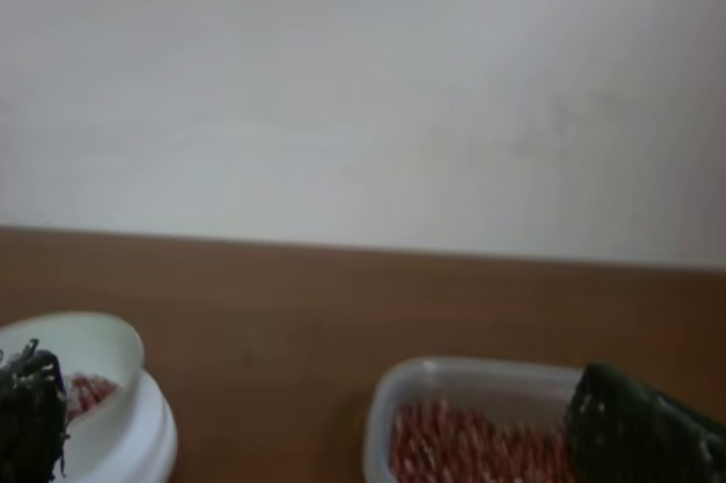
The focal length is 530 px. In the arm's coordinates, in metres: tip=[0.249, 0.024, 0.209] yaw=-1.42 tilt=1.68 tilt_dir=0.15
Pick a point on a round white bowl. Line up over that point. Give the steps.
Round white bowl: pixel (91, 339)
Going straight down, the gripper lands: below the image
Gap right in the image ~ -0.166 m
Gap up in the image ~ 0.230 m
Image right, in the arm's axes = (cos(yaw), sin(yaw)) = (cos(-1.42), sin(-1.42)) = (0.150, -0.989)
Image up, in the arm's axes = (-sin(yaw), cos(yaw)) = (0.989, 0.150)
Move = gap right * image right + gap up * image up = -0.166 * (0.150, -0.989) + 0.230 * (0.989, 0.150) = (0.203, 0.199) m
New position = tip + move = (0.249, 0.024) + (0.203, 0.199) = (0.452, 0.223) m
Distance to move = sqrt(0.203**2 + 0.199**2) = 0.284 m
Lined up already (within 0.02 m)? 0.284 >= 0.02, so no
